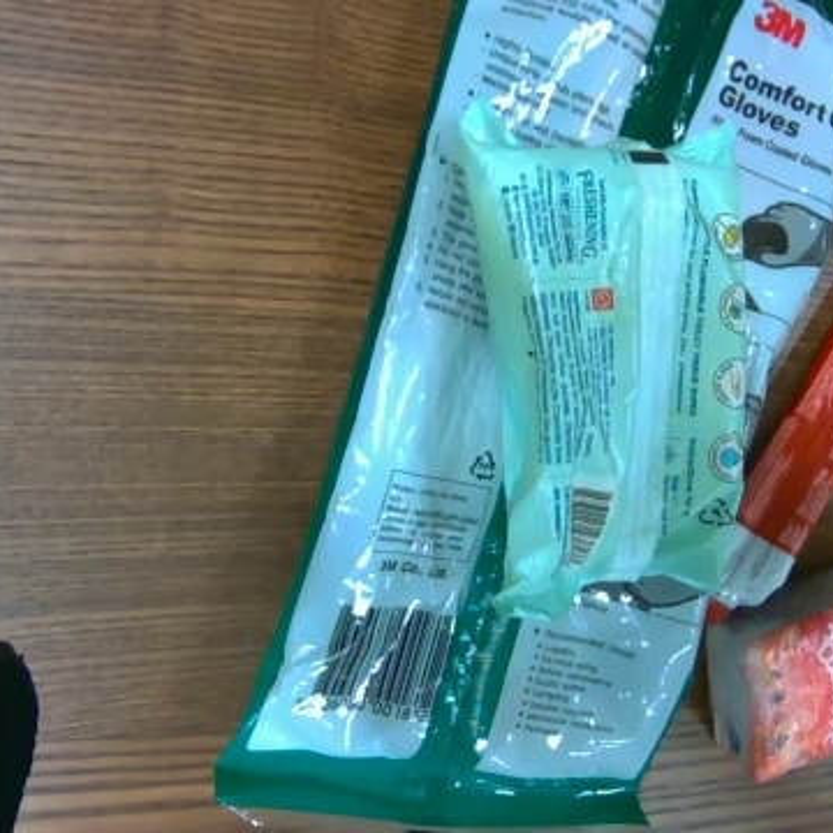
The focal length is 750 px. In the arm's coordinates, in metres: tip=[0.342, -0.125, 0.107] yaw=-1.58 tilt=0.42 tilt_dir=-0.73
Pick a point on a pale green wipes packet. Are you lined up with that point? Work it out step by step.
Pale green wipes packet: pixel (609, 227)
Where the gripper would land: (344, 491)
Error right in the picture: about 0.060 m
Error up in the picture: about 0.067 m
Picture right, in the arm's axes = (cos(yaw), sin(yaw)) = (cos(-1.58), sin(-1.58)) = (-0.009, -1.000)
Picture up, in the arm's axes = (-sin(yaw), cos(yaw)) = (1.000, -0.009)
Move = error right * picture right + error up * picture up = 0.060 * (-0.009, -1.000) + 0.067 * (1.000, -0.009) = (0.066, -0.061) m
New position = tip + move = (0.342, -0.125) + (0.066, -0.061) = (0.408, -0.186) m
Length of the move = sqrt(0.066^2 + (-0.061)^2) = 0.090 m
Lined up (within 0.02 m)? 0.090 >= 0.02, so no
